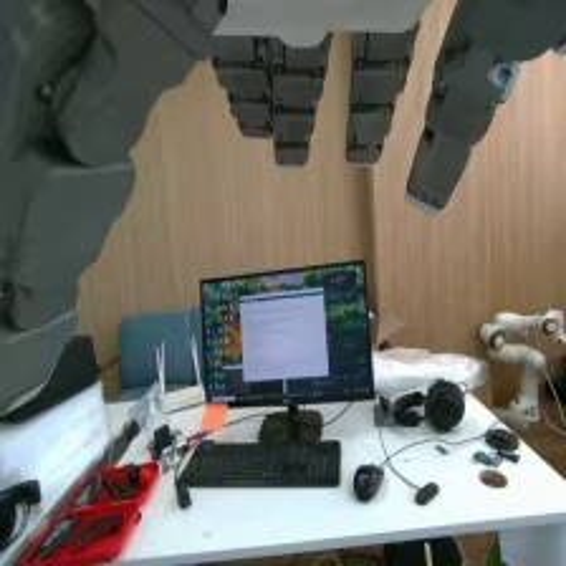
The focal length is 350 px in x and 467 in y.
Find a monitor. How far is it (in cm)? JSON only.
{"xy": [294, 339], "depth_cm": 109.2}
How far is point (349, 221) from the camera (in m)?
2.721
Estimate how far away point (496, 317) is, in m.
2.465
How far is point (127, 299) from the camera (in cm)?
276.4
